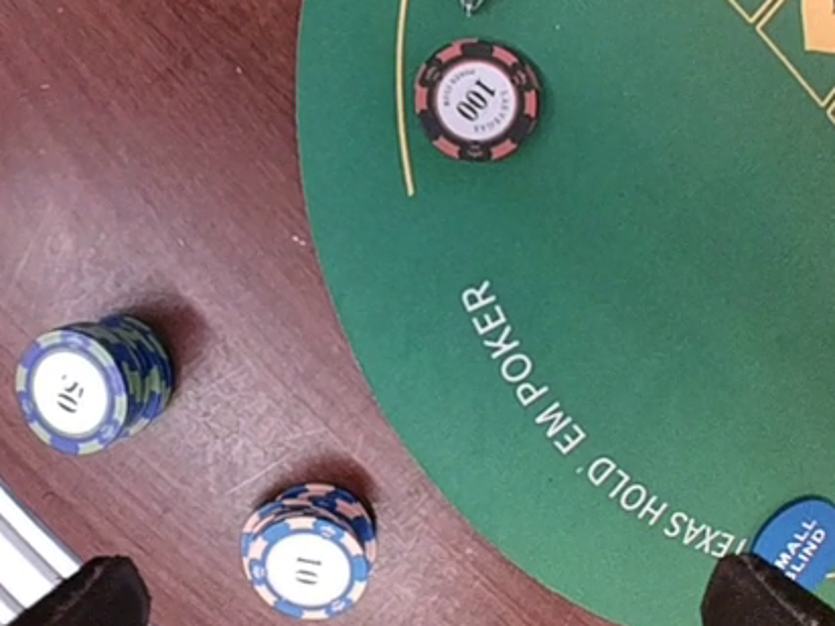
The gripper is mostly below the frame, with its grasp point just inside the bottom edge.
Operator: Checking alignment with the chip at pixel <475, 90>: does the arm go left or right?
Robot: Aligning the TCP with the chip at pixel <475, 90> requires a shift to the right.
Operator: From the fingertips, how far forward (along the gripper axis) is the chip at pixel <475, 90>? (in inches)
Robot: Depth-wise, along the approach, the chip at pixel <475, 90> lies in front of the fingers by 6 inches.
